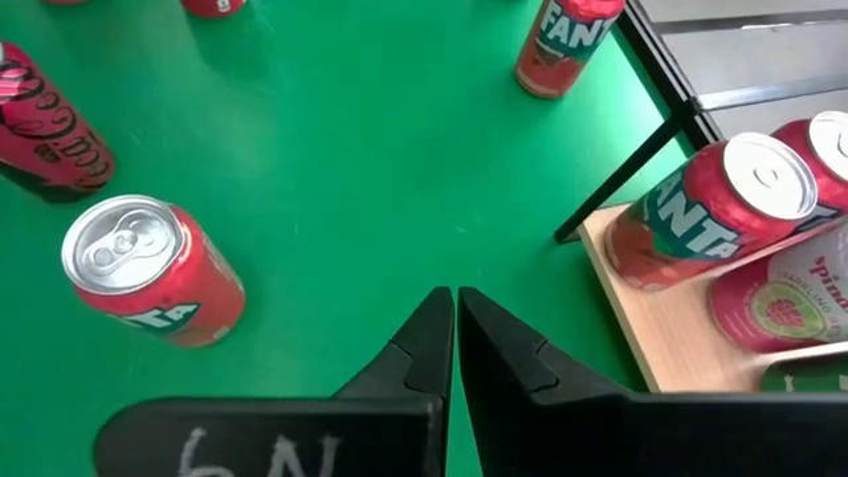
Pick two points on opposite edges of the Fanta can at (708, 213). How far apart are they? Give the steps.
True size ≈ 6.6 cm
Edges: (687, 163), (730, 261)
Size in pixels = sqrt((730 - 687)^2 + (261 - 163)^2) = 107 px
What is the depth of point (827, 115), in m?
0.26
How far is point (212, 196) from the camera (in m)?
0.36
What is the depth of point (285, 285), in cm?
33.7
